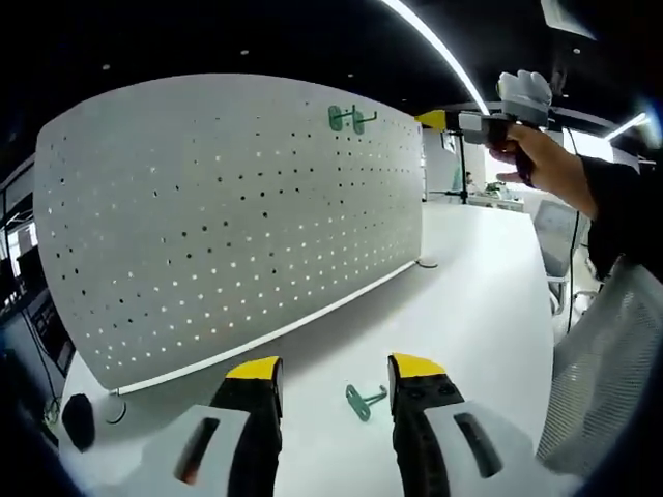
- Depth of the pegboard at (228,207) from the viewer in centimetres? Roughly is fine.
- 23 cm
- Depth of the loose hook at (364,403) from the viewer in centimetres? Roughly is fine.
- 17 cm
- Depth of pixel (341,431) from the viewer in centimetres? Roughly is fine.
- 16 cm
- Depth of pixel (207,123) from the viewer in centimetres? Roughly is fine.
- 18 cm
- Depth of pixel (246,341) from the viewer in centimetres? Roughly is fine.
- 28 cm
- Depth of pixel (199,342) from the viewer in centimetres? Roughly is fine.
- 23 cm
